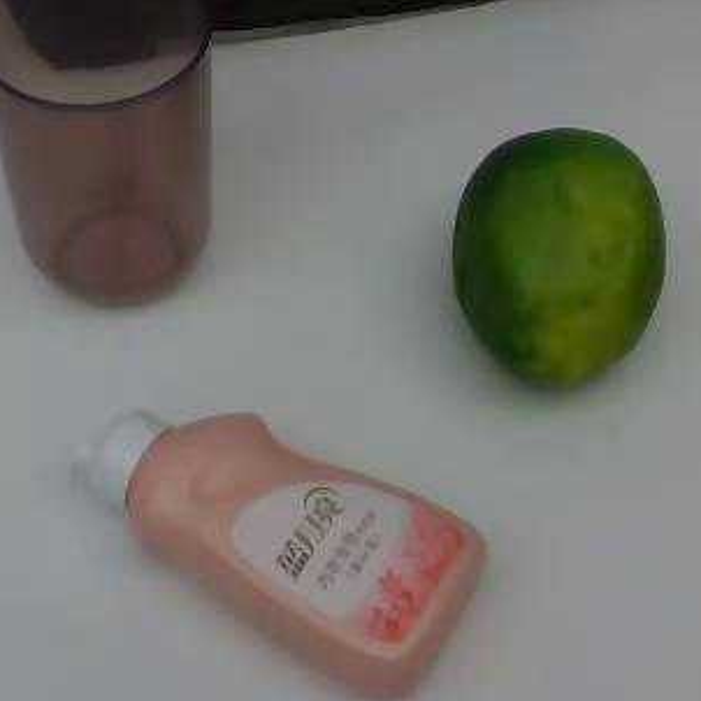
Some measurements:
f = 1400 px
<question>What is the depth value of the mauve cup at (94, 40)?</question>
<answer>The camera is 434 millimetres from the mauve cup at (94, 40).</answer>
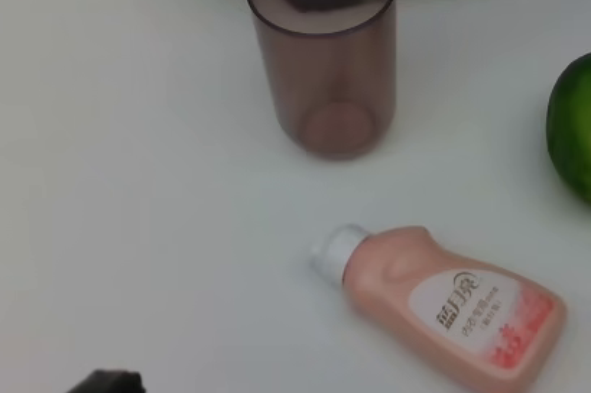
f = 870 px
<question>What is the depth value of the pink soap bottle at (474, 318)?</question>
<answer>The camera is 374 millimetres from the pink soap bottle at (474, 318).</answer>
